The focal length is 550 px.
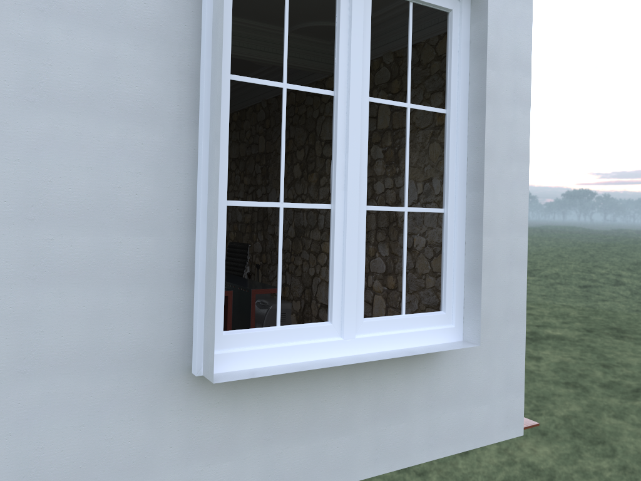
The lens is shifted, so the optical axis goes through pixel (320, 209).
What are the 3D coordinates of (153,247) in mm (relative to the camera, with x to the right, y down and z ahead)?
(-704, 158, 2332)

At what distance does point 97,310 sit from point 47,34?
109 cm

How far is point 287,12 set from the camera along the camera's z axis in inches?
100

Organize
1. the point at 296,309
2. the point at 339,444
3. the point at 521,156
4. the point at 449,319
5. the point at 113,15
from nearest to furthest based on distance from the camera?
1. the point at 113,15
2. the point at 339,444
3. the point at 449,319
4. the point at 521,156
5. the point at 296,309

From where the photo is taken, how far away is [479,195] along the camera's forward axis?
3004 millimetres

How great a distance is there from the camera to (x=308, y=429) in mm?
2729

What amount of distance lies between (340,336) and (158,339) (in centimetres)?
86

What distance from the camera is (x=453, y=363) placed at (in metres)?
3.23

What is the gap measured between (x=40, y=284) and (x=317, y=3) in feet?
10.1

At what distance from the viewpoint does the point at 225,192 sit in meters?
2.37

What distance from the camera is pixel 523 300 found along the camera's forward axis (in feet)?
11.6

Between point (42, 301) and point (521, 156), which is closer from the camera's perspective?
point (42, 301)

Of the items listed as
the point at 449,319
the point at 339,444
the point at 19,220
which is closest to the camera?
the point at 19,220

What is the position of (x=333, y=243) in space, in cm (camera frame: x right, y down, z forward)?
(6, 16, 266)

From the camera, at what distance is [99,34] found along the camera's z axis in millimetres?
2216

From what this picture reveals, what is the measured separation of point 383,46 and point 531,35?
150 cm

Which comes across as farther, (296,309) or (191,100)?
(296,309)

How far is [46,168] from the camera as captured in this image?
6.96ft

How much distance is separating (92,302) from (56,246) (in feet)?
0.86

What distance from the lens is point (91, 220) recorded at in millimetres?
2206

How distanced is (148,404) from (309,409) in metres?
0.80

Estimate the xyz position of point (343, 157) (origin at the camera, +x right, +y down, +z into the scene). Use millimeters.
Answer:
(114, -251, 2683)

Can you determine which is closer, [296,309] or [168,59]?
[168,59]
